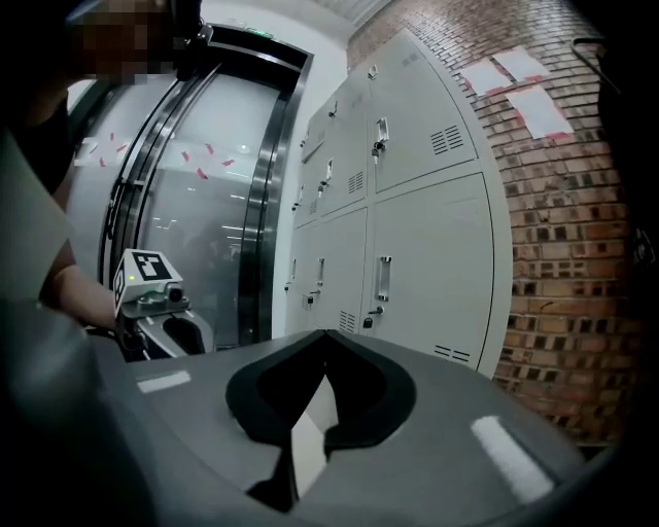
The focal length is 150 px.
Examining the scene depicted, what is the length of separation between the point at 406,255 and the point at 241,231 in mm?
836

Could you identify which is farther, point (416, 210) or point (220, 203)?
point (220, 203)

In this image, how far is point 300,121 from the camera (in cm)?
90.6

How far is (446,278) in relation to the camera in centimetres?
26.0

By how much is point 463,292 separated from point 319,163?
0.82 meters

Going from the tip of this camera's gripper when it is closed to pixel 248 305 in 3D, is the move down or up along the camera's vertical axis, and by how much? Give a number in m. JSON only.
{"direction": "down", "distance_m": 0.203}

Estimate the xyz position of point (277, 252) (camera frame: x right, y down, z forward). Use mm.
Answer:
(-296, -40, 858)

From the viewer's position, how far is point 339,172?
1.929 feet

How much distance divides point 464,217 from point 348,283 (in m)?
0.35

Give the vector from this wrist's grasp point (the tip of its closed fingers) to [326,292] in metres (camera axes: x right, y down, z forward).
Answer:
(-0.003, 0.070, 0.461)

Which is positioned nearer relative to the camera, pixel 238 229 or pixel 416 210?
pixel 416 210

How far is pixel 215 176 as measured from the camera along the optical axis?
2.396 ft

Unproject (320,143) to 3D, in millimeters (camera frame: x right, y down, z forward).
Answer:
(-50, -656, 760)

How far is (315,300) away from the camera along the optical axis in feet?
2.04

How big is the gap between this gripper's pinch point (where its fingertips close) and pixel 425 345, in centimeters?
29.0

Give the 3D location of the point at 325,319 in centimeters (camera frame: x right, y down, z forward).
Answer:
(-1.4, 22.1, 55.2)

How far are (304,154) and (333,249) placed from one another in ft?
2.44

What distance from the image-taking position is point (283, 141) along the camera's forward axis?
0.87 m

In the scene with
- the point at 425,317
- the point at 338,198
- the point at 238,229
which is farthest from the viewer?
the point at 238,229

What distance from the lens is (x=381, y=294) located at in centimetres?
37.9

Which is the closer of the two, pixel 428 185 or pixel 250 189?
pixel 428 185

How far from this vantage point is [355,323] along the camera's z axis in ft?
1.43

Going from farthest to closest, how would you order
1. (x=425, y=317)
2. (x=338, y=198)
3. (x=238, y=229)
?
(x=238, y=229), (x=338, y=198), (x=425, y=317)

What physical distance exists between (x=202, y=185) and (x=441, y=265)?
44.53 inches

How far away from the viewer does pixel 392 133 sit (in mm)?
385

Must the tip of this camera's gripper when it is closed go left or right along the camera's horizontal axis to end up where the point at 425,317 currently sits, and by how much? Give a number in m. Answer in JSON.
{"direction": "right", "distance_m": 0.206}

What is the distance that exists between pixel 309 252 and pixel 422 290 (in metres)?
0.51
